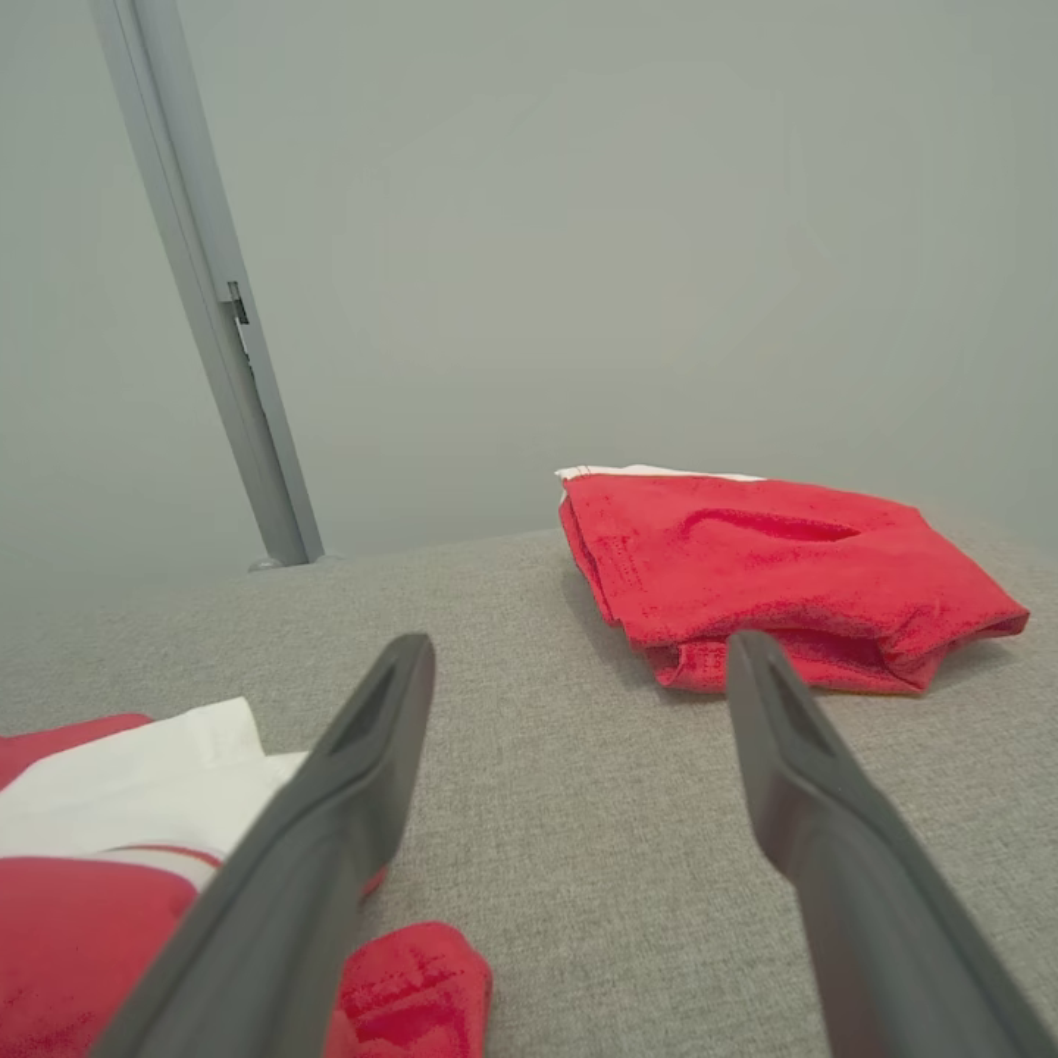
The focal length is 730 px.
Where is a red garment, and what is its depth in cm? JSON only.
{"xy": [714, 556], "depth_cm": 30.3}
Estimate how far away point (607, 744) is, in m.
0.258
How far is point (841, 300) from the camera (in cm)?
68.0
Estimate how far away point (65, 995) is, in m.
0.099
